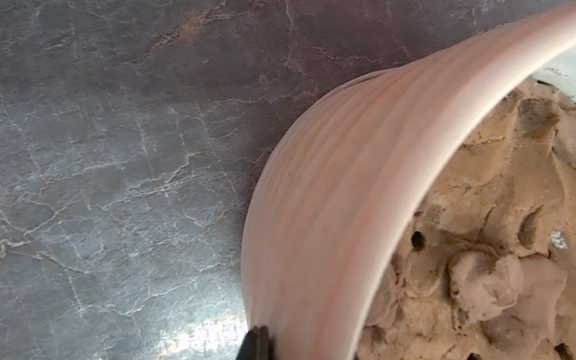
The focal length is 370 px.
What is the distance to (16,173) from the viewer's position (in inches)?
8.30

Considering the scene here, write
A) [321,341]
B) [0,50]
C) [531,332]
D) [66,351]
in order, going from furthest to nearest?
[66,351], [0,50], [531,332], [321,341]

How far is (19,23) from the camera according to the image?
0.201m

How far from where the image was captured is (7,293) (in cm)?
21.8

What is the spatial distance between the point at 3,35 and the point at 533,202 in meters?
0.271

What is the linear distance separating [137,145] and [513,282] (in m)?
0.198

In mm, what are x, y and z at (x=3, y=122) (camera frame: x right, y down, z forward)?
(-155, -30, 206)

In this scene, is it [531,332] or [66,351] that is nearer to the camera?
[531,332]

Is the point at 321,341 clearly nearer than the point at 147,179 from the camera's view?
Yes

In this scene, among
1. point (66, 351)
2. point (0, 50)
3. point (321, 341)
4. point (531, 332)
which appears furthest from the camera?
point (66, 351)

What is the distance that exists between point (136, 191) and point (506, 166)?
0.192 meters

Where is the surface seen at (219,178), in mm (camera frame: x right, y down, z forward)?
(-42, -2, 233)

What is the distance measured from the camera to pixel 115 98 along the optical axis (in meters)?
0.216

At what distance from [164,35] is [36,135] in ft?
0.285

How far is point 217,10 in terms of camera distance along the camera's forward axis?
0.221m

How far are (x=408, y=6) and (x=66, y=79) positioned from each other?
218 mm

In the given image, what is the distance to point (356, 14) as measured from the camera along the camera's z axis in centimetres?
23.9

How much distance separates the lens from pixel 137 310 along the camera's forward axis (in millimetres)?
233

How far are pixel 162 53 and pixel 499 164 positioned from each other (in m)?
0.185

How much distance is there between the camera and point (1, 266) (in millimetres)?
216

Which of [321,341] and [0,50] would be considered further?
[0,50]

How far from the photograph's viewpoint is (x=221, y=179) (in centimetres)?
23.4

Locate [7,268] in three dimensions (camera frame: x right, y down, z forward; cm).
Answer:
(-15.3, 4.4, 21.6)
